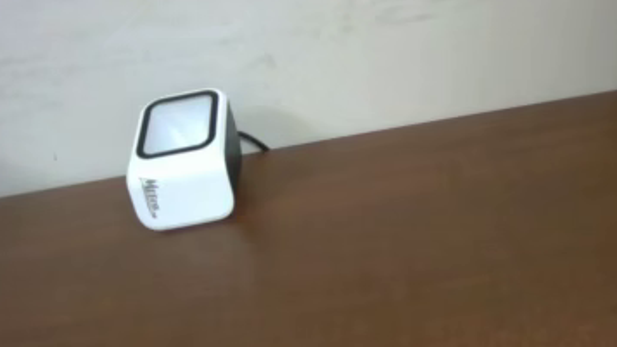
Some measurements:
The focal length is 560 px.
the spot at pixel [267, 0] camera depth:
57.2 cm
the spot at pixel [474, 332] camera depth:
32.5 cm
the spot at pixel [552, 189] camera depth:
44.2 cm
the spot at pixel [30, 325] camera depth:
43.9 cm
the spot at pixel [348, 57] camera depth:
59.3 cm
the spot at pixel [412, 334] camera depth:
33.6 cm
